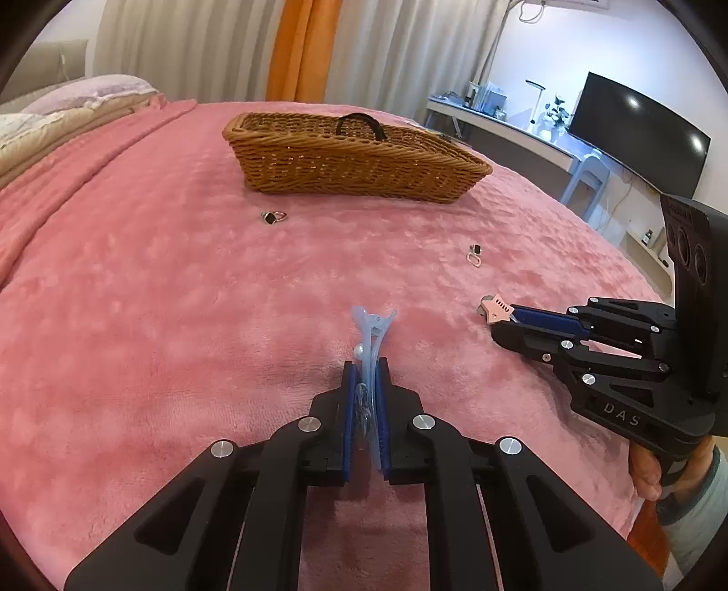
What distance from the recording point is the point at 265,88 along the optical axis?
1413mm

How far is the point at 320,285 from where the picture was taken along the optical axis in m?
0.156

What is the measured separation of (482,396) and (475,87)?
262.9 centimetres

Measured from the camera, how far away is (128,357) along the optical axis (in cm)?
9.3

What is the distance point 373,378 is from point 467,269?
134mm

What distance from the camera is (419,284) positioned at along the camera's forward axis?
0.177m

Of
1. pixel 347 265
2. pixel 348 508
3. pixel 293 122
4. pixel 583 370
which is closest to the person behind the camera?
pixel 348 508

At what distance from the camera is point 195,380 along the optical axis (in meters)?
0.097

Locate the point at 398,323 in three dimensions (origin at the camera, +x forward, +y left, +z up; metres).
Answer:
(0.147, -0.018, -0.012)

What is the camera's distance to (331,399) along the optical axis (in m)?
0.089

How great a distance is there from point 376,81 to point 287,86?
66.8cm

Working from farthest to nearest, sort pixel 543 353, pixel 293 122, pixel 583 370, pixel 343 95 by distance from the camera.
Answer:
pixel 343 95 > pixel 293 122 > pixel 543 353 > pixel 583 370

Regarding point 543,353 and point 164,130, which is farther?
point 164,130

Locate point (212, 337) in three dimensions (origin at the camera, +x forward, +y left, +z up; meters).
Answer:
(0.115, 0.069, -0.017)

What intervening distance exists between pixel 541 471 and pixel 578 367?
0.083 meters

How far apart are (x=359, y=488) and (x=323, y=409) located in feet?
0.110

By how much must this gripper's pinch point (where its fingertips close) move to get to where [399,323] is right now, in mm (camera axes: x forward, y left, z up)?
(17, -19, 23)

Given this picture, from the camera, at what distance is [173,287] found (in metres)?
0.131

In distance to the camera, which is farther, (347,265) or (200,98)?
(200,98)

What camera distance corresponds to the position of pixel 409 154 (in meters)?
0.224

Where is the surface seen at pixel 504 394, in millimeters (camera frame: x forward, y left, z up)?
(125, -72, -48)

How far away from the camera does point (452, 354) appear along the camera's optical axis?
13.9cm

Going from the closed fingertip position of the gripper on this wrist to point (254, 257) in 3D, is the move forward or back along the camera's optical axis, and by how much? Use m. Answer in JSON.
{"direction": "forward", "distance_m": 0.033}

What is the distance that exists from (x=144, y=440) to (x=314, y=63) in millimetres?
2161

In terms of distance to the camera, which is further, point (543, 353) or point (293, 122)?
point (293, 122)

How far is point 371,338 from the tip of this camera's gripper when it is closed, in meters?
0.018

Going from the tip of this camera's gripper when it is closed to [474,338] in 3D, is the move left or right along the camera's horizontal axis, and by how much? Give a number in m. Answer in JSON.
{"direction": "right", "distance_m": 0.064}
